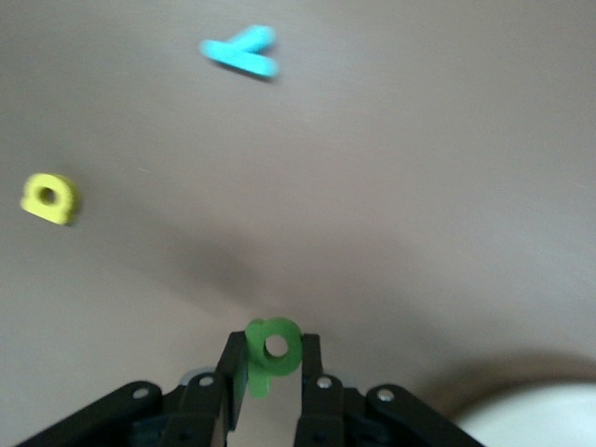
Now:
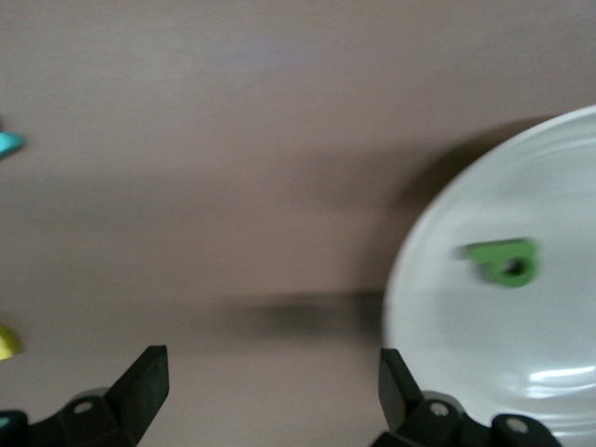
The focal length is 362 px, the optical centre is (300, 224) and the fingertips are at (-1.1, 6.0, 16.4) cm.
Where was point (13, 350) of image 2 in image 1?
[67, 219]
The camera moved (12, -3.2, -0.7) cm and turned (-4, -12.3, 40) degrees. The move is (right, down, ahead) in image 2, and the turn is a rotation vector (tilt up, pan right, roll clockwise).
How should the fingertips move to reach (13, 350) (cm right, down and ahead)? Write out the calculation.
In image 1: (67, 219)
Lens distortion: small
With the camera's turn undone = (67, 219) rotated by (4, 12.3, -40) degrees = (198, 308)
Disparity in x = 198 - 13 = 185 px
Pixels from centre = 198 - 300 = -102 px
Depth = (focal length · move right - pixels from centre · move ahead) / disparity = (362 · 12 - (-102) · (-0.7)) / 185 = (4344 - 71.4) / 185 = 4272.6 / 185 = 23.1 cm
Right of the camera ≈ -18.6 cm
Down from the camera ≈ 8.1 cm
Offset = (right, down, depth) - fingertips = (-18.6, 8.1, 23.1) - (-1.1, 6.0, 16.4) = (-17.5, 2.1, 6.7) cm
Between the fingers? no
